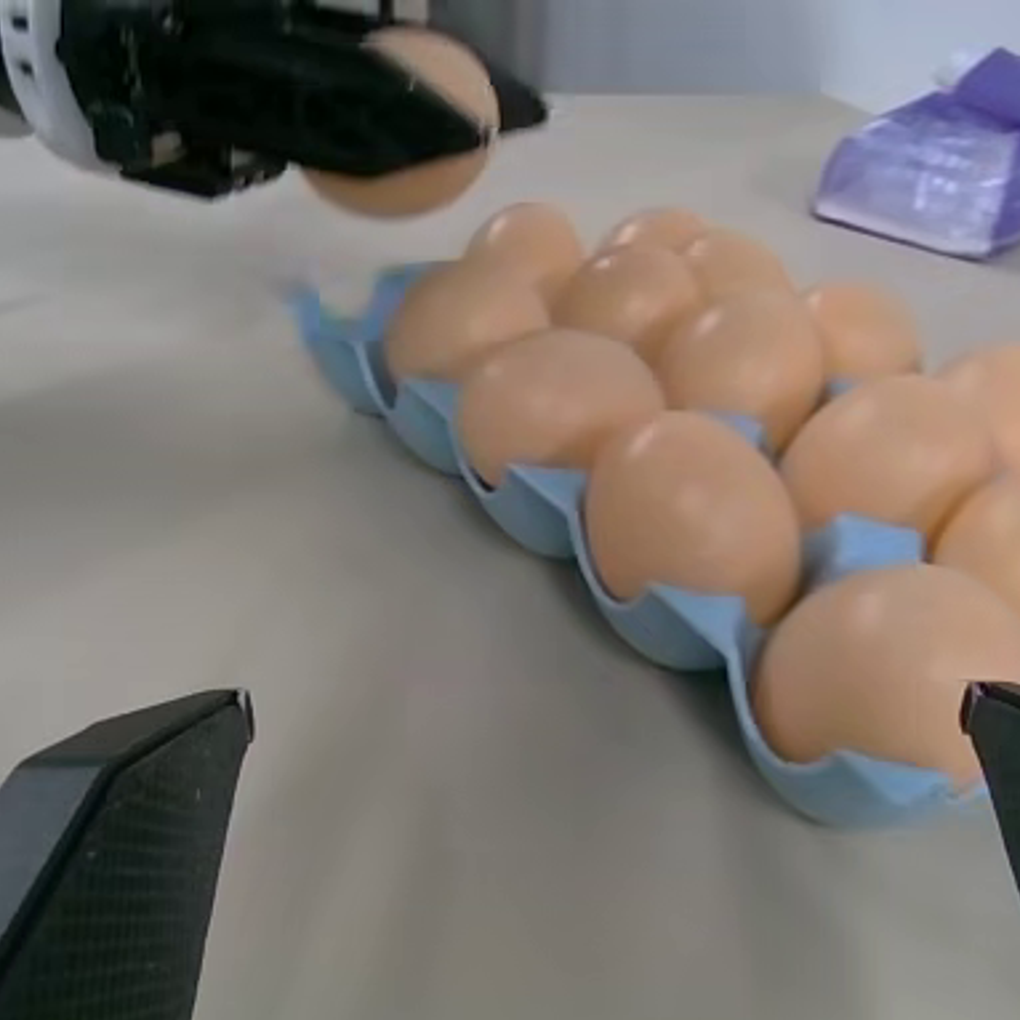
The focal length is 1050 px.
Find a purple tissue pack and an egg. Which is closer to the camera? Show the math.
Purple tissue pack: at (954, 153), depth ≈ 52.8 cm
Egg: at (395, 193), depth ≈ 26.7 cm
Depths: 26.7 < 52.8
Closer to the camera: egg
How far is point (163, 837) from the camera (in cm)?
8.1
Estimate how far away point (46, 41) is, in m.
0.246
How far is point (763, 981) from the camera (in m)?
0.161
